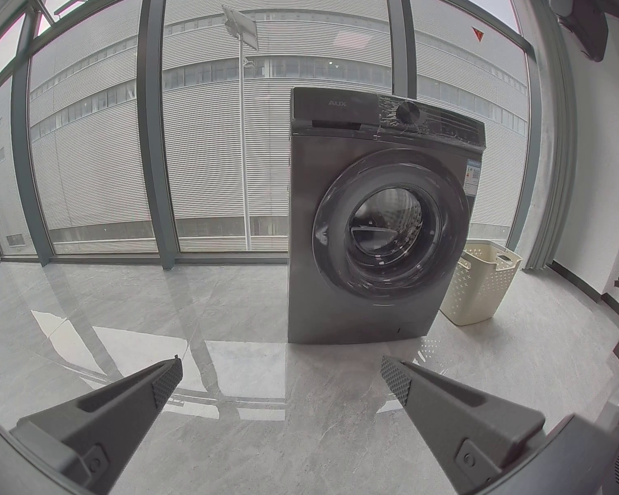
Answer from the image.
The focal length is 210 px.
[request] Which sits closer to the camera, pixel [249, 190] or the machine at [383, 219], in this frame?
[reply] machine at [383, 219]
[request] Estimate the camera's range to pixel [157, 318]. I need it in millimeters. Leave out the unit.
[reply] 793
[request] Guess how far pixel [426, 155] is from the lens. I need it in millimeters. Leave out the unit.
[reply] 521
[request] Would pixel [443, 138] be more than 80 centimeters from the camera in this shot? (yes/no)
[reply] no
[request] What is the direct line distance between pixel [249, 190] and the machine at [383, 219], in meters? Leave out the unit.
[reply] 0.885
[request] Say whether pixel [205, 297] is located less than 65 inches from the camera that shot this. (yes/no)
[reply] yes
